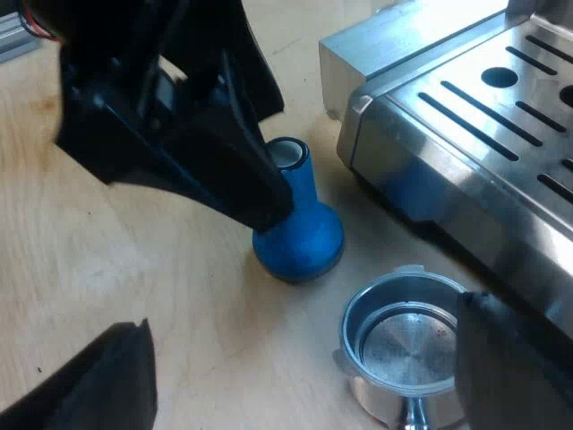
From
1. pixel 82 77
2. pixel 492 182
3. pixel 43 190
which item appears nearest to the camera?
pixel 82 77

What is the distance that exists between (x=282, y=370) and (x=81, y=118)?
0.158 metres

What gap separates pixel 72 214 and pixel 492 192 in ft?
0.817

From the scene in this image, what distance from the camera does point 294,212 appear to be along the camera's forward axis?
271 mm

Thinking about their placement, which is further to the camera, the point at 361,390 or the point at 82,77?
the point at 361,390

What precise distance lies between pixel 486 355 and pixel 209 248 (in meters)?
0.234

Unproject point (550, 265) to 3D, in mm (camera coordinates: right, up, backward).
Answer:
(104, -17, -223)

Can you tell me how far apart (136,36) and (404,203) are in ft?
0.554

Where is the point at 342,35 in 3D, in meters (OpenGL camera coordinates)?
(0.030, 0.120, -0.349)

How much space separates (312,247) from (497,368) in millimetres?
195

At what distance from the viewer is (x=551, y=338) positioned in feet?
0.283

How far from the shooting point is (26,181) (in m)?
0.372

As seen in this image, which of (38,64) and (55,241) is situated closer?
(55,241)

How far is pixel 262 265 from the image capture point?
0.301 metres

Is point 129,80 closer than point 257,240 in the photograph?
Yes

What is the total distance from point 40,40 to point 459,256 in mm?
415

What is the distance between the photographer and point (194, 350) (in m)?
0.273

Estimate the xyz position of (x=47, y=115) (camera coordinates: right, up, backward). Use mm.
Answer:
(-188, 83, -419)

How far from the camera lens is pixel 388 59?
0.326 meters

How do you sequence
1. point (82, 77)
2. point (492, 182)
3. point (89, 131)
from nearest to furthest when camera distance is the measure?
point (89, 131) < point (82, 77) < point (492, 182)

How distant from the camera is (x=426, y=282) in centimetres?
24.0

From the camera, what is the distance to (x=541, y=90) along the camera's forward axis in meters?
0.283

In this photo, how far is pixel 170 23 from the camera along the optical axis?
17.3 centimetres
